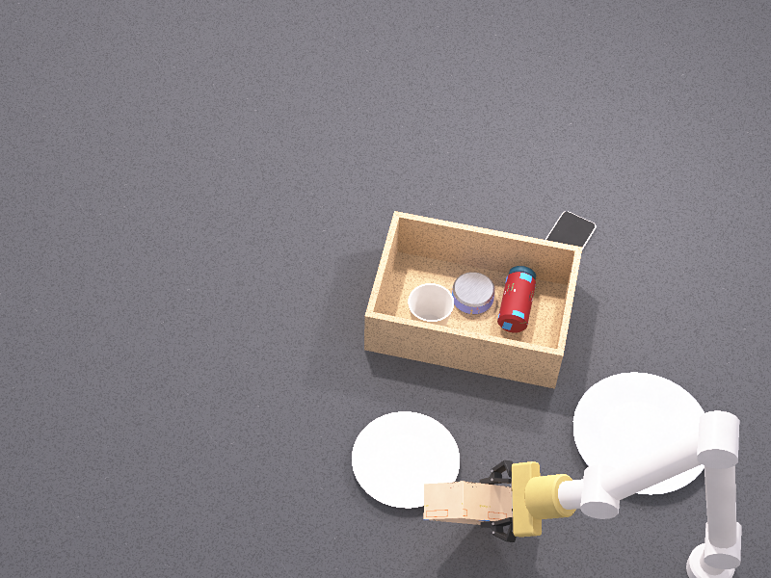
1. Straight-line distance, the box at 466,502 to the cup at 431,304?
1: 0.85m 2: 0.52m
2
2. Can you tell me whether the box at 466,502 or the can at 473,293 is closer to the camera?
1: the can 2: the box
2
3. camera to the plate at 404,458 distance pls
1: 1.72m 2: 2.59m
2
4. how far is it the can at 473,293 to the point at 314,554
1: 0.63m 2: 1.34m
1
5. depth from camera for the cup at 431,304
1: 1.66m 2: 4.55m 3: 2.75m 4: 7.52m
3
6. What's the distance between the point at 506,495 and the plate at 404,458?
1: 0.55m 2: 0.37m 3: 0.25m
3
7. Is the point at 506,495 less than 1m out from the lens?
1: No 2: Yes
1
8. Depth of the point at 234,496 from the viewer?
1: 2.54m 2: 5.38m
1
